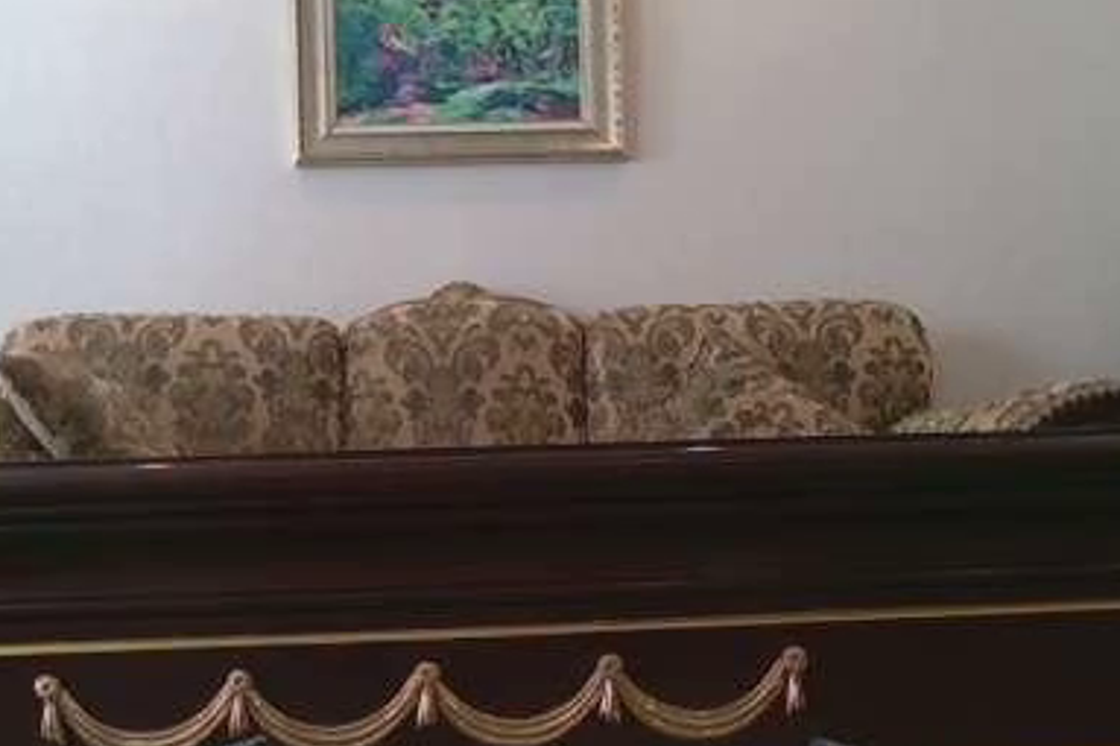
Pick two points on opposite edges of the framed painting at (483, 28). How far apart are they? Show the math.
Physical size ≈ 73.9 cm
Endpoints: (300, 31), (621, 26)
Size in the image = √((621 − 300)² + (31 − 26)²) = 321 px
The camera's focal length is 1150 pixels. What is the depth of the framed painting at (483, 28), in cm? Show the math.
Depth = focal length × physical size / size in the image = 1150 × 73.9 / 321 = 264.8 cm
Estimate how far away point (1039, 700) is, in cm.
63.2
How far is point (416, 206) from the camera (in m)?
2.614
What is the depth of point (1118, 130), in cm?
266.9
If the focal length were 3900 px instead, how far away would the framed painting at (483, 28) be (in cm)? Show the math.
Depth = focal length × physical size / size in the image = 3900 × 73.9 / 321 = 897.9 cm
